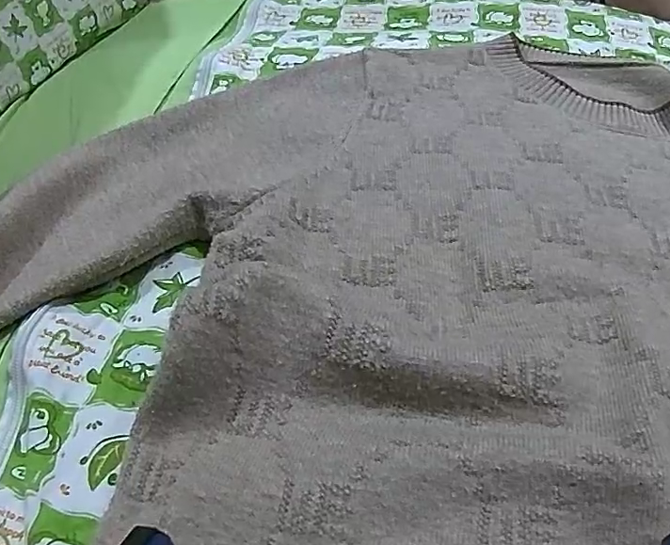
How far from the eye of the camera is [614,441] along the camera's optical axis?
186 mm

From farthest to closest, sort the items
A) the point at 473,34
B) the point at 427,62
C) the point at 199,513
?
the point at 473,34
the point at 427,62
the point at 199,513

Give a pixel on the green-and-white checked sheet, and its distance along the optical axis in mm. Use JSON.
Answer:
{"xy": [50, 409], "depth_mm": 226}

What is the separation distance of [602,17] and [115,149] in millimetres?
432

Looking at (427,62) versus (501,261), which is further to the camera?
(427,62)

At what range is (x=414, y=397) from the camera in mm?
213

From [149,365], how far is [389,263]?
0.398 ft

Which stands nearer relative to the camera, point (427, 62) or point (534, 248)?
point (534, 248)

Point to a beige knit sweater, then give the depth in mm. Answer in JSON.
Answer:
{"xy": [523, 333], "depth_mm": 235}

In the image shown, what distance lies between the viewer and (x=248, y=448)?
205mm

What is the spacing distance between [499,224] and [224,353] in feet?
0.508

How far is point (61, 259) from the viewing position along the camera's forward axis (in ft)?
0.985

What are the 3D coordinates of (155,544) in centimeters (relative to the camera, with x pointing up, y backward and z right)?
(-5.0, -9.9, -3.6)

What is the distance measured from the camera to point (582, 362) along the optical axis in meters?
0.218

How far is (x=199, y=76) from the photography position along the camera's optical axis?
441 millimetres

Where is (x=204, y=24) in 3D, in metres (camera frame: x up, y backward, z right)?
(0.241, -0.519, -0.130)

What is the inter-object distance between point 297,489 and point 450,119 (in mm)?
265

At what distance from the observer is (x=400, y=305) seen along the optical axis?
25.9 centimetres

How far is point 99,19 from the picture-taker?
0.544 m
